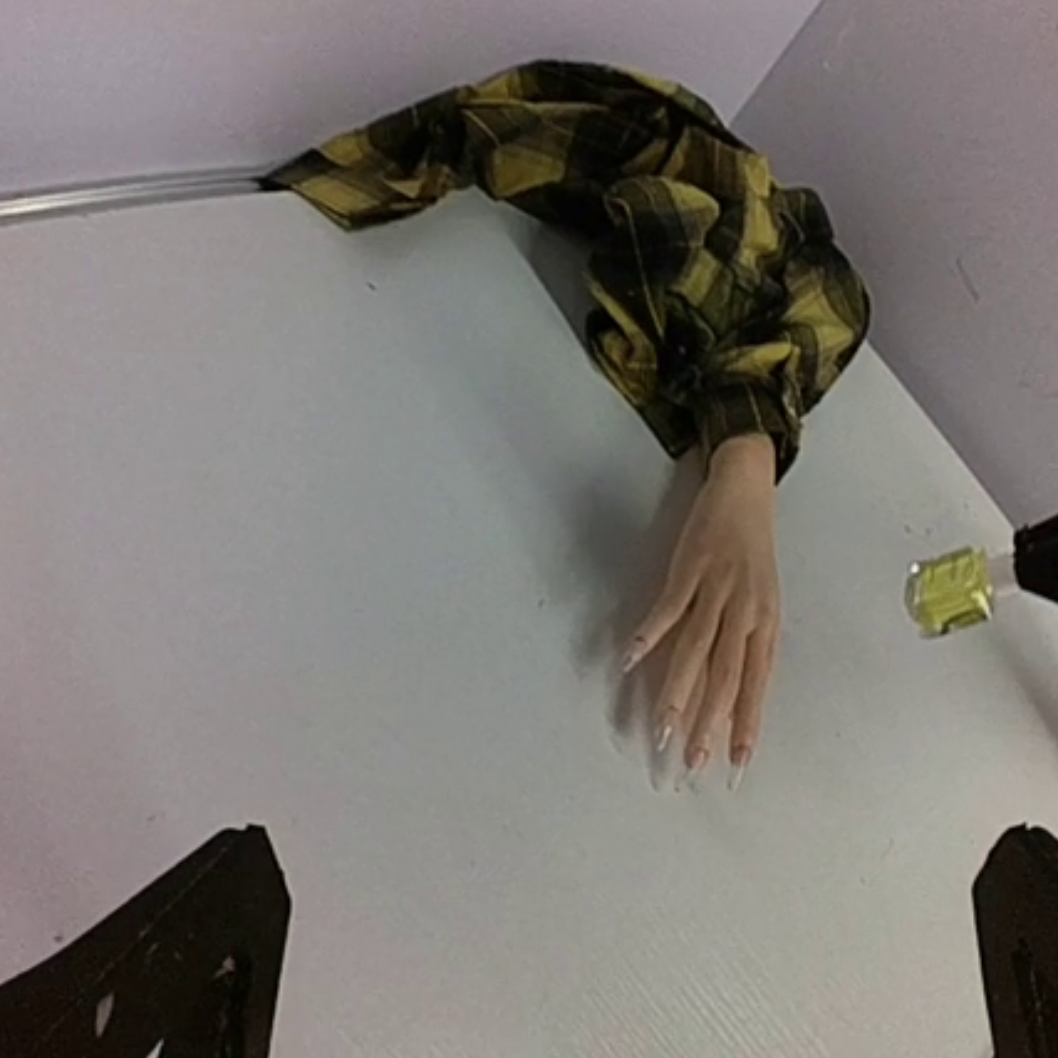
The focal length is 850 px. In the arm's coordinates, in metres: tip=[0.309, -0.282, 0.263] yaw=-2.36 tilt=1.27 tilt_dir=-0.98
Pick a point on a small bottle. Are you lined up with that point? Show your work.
Small bottle: pixel (955, 588)
Spot straight below the gripper: (296, 1010)
Error right in the picture ≈ 0.191 m
Error up in the picture ≈ 0.157 m
Picture right, in the arm's axes = (cos(yaw), sin(yaw)) = (cos(-2.36), sin(-2.36)) = (-0.710, -0.704)
Picture up, in the arm's axes = (-sin(yaw), cos(yaw)) = (0.704, -0.710)
Move = error right · picture right + error up · picture up = 0.191 · (-0.710, -0.704) + 0.157 · (0.704, -0.710) = (-0.025, -0.246) m
New position = tip + move = (0.309, -0.282) + (-0.025, -0.246) = (0.284, -0.528) m
Length of the move = √((-0.025)² + (-0.246)²) = 0.247 m
Lined up (within 0.02 m)? 0.247 ≥ 0.02, so no
